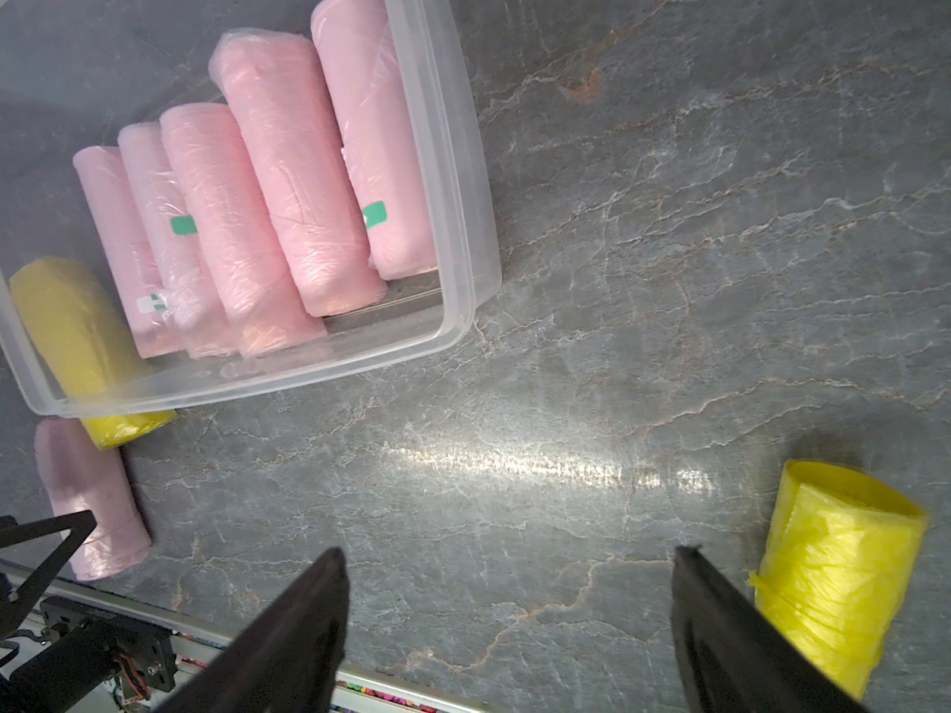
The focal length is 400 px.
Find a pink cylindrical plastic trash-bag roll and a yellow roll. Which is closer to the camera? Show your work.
Pink cylindrical plastic trash-bag roll: at (267, 75), depth ≈ 20.4 cm
Yellow roll: at (845, 536), depth ≈ 17.0 cm
Compare the depths: 17.0 < 20.4
Closer to the camera: yellow roll
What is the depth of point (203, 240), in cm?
23.4
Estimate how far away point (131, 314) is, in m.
0.268
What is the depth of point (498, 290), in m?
0.232
